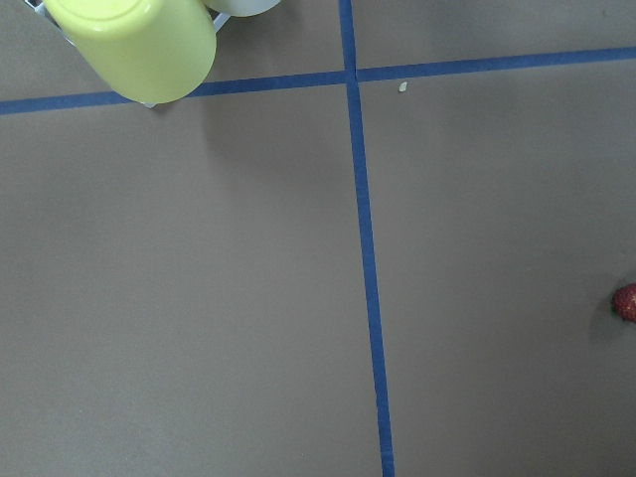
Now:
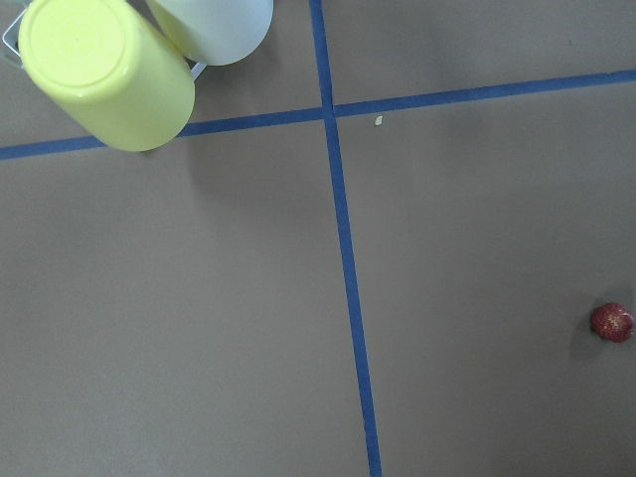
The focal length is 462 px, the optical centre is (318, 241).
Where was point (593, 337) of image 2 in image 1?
[615, 318]
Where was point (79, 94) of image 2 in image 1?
[98, 29]
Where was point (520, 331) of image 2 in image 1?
[539, 310]
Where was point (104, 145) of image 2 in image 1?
[118, 98]
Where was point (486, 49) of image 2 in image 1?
[517, 16]
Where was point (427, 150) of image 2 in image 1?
[452, 120]
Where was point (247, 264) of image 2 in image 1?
[261, 232]
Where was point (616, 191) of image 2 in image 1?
out of view
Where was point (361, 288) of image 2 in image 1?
[377, 261]
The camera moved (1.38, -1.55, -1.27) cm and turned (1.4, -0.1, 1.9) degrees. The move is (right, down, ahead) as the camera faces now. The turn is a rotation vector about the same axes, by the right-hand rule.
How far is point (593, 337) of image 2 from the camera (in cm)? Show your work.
Same point in image 1: (615, 318)
Lens distortion: small
Without the rotation = (615, 318) rotated by (-1.4, 0.1, -1.9) degrees = (620, 320)
Shift in x = 620 − 593 = 27 px
Pixels from centre = 620 − 318 = 302 px
Depth = (focal length × move right − pixels from centre × move ahead) / shift = (462 × 1.38 − 302 × (-1.27)) / 27 = (637.56 − (-383.54)) / 27 = 1021.1 / 27 = 37.8 cm
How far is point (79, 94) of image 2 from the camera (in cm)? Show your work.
Same point in image 1: (98, 29)
Lens distortion: small
Without the rotation = (98, 29) rotated by (-1.4, 0.1, -1.9) degrees = (95, 50)
Shift in y = 50 − 94 = -44 px
Pixels from centre = 50 − 241 = -191 px
Depth = (focal length × move down − pixels from centre × move ahead) / shift = (462 × (-1.55) − (-191) × (-1.27)) / (-44) = (-716.1 − 242.57) / (-44) = -958.67 / (-44) = 21.8 cm
